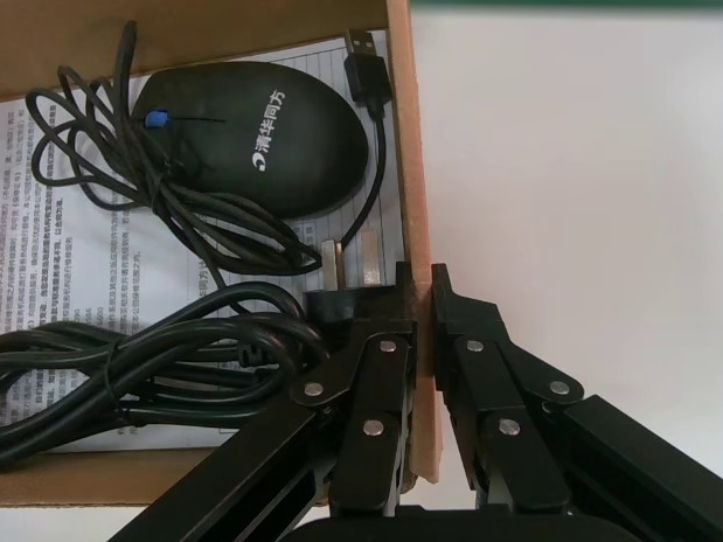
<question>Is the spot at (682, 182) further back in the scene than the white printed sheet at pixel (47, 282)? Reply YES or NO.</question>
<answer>YES</answer>
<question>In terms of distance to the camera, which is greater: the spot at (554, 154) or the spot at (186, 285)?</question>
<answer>The spot at (554, 154)</answer>
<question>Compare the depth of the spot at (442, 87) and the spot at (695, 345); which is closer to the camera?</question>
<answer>The spot at (695, 345)</answer>
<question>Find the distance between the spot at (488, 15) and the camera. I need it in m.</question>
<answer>Approx. 0.332 m</answer>
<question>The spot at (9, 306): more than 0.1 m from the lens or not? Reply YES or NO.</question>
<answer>YES</answer>
